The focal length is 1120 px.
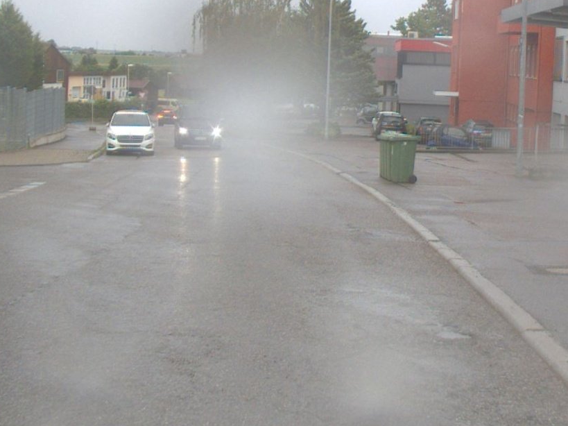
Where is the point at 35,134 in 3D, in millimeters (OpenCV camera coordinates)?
(-9650, -2942, 44471)

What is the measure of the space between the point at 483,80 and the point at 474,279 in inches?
2374

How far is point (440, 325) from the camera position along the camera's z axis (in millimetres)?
8678

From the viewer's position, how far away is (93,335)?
26.9ft

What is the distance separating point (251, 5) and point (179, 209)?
52.2m

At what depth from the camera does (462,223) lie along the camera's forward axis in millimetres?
16090

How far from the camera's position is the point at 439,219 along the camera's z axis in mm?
16513

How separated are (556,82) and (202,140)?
62.8 feet

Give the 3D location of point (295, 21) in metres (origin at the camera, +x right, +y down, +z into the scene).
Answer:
(0.71, -10.81, 66.25)

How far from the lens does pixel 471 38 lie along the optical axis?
6911cm

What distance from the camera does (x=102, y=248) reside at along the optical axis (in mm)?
13468

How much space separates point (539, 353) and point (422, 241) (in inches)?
267

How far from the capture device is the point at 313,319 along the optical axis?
881 centimetres

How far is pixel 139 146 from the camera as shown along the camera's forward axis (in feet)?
138

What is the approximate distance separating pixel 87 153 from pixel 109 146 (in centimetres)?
132

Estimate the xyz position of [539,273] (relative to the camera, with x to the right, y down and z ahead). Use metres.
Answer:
(2.52, 0.57, 10.94)

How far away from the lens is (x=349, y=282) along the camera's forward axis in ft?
35.5
